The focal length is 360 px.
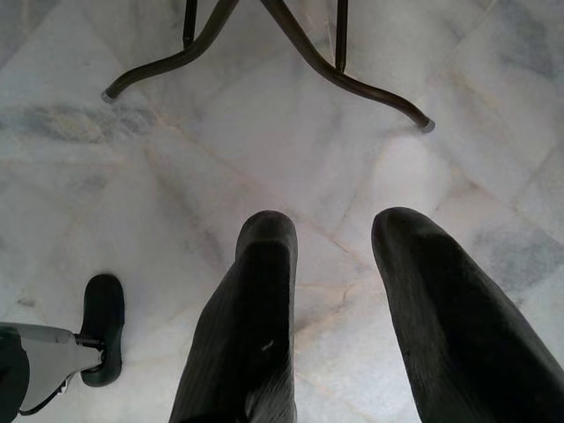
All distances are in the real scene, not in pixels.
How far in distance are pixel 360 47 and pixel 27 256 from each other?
75.1 centimetres

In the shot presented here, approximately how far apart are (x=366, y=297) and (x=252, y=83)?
18.23 inches

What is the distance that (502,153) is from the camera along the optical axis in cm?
68.8

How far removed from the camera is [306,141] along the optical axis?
68.4 centimetres

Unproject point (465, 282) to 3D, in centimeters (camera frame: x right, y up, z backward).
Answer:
(3.3, -1.4, -6.4)

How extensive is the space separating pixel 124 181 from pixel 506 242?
0.732 m

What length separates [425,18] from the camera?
2.354 feet

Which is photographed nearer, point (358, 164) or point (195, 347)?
point (195, 347)

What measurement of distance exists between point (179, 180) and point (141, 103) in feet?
0.559

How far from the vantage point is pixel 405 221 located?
88 millimetres

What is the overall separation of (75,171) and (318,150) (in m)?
0.465

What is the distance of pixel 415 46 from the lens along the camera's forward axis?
0.710 meters

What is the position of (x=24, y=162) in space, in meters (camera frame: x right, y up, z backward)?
(-0.494, 0.085, -0.671)

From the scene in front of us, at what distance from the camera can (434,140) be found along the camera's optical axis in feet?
2.260

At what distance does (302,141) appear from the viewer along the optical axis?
68.4cm

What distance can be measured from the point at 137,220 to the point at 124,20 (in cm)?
40.2

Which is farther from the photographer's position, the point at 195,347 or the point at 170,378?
the point at 170,378

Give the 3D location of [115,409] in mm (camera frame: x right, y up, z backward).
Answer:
(-297, -358, -623)

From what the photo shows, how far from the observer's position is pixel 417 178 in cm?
68.0

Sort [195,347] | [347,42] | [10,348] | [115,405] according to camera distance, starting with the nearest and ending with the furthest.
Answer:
[195,347], [10,348], [115,405], [347,42]

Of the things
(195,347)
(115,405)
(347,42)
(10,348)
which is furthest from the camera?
(347,42)

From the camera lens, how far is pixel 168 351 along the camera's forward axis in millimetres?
637
